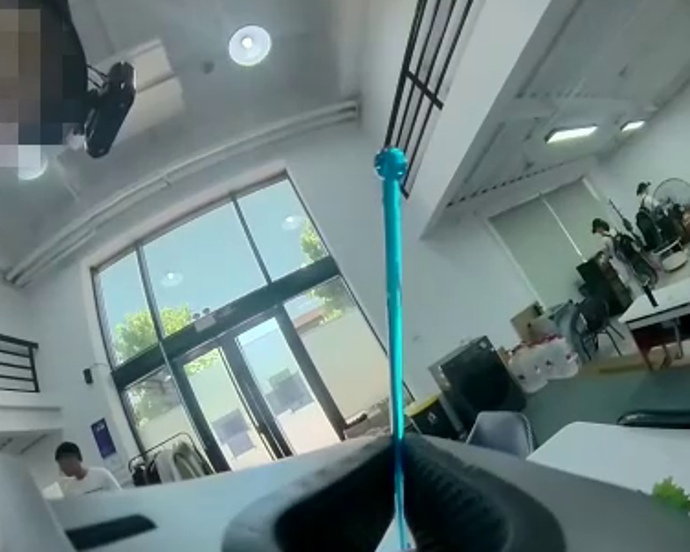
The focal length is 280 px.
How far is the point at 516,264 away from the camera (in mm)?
3554

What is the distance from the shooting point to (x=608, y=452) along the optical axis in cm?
33.7

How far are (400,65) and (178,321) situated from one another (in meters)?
4.210

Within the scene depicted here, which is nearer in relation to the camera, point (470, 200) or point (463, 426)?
point (463, 426)

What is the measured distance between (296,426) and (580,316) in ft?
12.538

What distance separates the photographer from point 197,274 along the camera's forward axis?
3.821 metres

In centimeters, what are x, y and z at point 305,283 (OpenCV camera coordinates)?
(-52.6, 9.4, 372.8)

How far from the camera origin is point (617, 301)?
9.362 feet

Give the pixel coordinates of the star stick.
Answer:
(393, 316)

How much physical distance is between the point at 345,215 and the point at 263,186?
147.3cm

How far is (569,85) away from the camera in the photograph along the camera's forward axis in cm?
205.7

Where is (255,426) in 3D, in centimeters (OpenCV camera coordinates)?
(-114.0, 179.0, 310.5)

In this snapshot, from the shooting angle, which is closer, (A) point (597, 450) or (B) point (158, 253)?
(A) point (597, 450)

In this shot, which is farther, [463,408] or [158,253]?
[158,253]

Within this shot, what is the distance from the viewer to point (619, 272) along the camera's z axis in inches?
110.43

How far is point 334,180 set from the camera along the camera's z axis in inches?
160.40

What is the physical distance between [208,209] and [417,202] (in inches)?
122.22

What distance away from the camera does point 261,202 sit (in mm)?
4214
